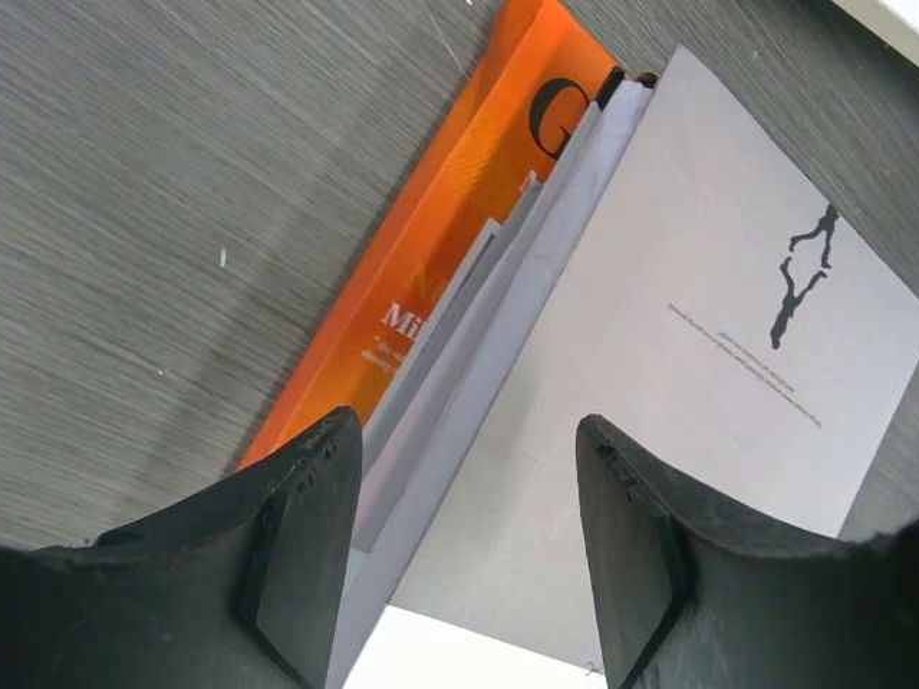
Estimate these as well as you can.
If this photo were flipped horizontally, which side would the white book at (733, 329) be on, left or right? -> left
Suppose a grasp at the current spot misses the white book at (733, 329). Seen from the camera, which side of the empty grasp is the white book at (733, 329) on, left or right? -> right
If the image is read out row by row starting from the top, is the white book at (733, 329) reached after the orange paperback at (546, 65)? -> yes
